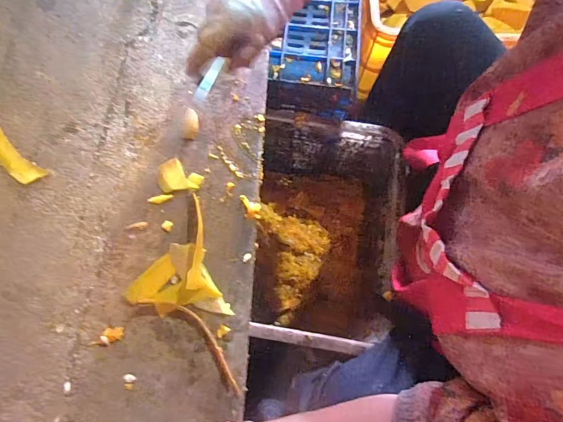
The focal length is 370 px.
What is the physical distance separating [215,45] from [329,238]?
1.566ft

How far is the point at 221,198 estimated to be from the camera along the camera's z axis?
452 mm

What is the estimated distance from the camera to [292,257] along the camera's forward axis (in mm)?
742

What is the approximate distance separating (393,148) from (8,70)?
0.58 meters

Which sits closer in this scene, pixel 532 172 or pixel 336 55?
pixel 532 172

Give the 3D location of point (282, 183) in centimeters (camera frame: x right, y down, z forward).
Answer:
(0.1, -6.0, 79.8)

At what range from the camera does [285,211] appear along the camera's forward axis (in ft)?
2.53

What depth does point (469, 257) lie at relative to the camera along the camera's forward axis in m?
0.25

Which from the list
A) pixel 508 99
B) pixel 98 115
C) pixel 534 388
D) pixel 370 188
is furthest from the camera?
pixel 370 188

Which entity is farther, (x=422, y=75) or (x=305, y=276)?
(x=305, y=276)

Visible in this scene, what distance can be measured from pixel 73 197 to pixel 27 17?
0.954ft

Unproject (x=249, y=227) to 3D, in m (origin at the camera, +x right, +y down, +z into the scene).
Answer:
(-0.039, 0.019, 0.446)

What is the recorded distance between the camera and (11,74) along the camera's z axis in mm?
478

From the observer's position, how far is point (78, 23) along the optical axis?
505 mm

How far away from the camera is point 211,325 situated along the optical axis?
0.41 meters

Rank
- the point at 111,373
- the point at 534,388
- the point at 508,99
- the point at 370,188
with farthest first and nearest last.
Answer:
the point at 370,188, the point at 111,373, the point at 508,99, the point at 534,388

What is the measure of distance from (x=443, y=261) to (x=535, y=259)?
55mm

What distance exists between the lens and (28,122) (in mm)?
458

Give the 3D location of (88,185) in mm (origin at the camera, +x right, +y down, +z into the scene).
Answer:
(-237, -31, 443)

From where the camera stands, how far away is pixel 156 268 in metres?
0.41

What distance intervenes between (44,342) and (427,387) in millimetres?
390

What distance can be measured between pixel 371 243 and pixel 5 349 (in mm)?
557

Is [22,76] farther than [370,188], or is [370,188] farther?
[370,188]
